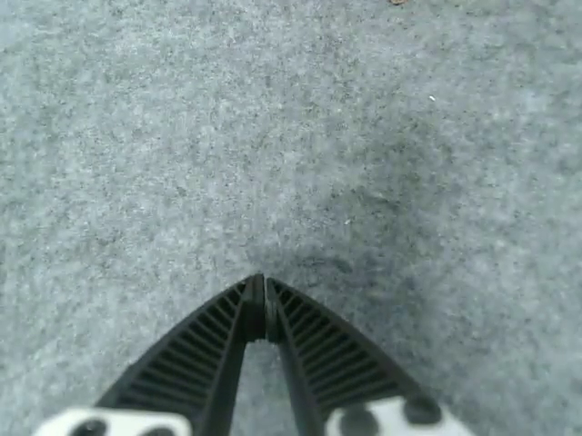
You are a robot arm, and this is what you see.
Question: Does the gap between the lens and the grey carpet located at [274, 136] exceed 26 centimeters? Write 1 for yes and 0 for no.
Answer: 0

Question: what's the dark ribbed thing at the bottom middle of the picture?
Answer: a pair of black gripper fingers

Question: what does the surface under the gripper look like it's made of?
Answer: it looks like a fuzzy, felt-like fabric.

Question: Which is the more faraway one, the spot at pixel [54, 131] or the spot at pixel [394, 392]?
Answer: The spot at pixel [54, 131].

Question: If you stretched a string from the spot at pixel [407, 253] straight to the grey carpet located at [274, 136], how long would it be?
Answer: 7.5 centimeters.

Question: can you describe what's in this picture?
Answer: a black and white gripper with its ribbed fingers closed together points over a mostly bare, grey fuzzy surface, with a tiny bit of something brownish at the top edge.

